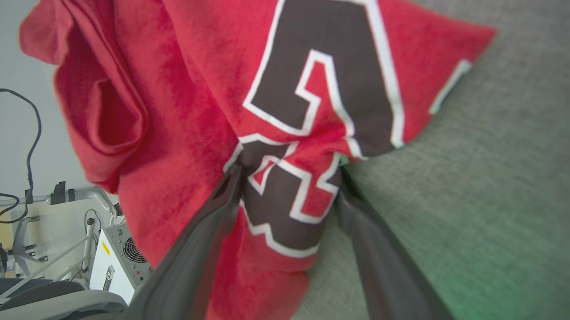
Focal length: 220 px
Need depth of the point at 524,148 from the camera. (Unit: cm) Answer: 5.2
